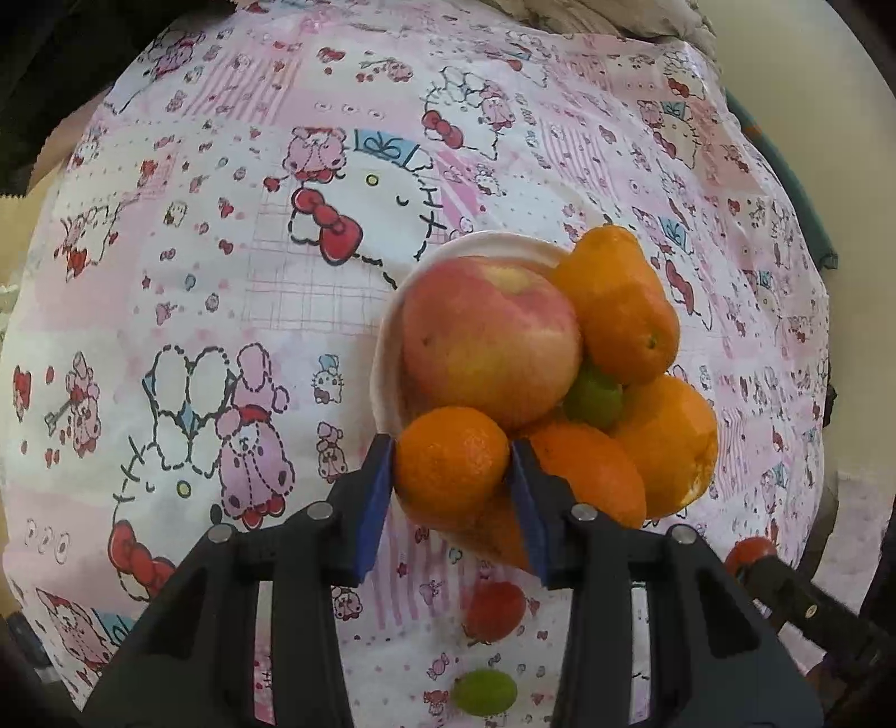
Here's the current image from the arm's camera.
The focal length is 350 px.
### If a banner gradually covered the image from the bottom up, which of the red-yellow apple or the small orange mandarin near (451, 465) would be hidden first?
the small orange mandarin

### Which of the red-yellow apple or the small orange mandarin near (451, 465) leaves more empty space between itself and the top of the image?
the small orange mandarin

